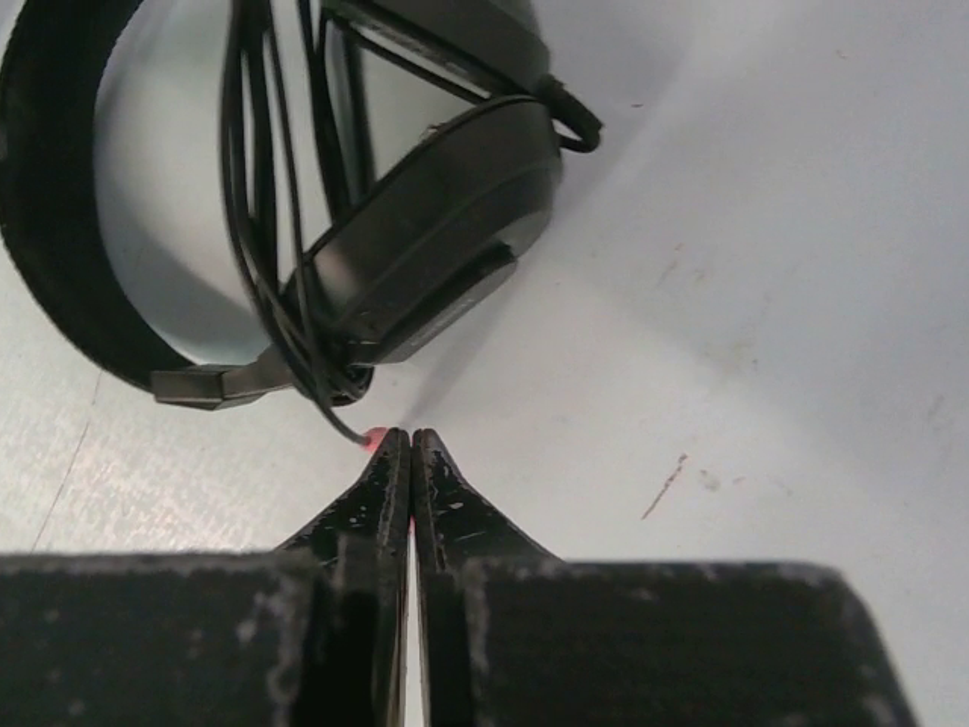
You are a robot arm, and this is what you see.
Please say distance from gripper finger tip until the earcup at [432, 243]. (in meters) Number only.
0.048
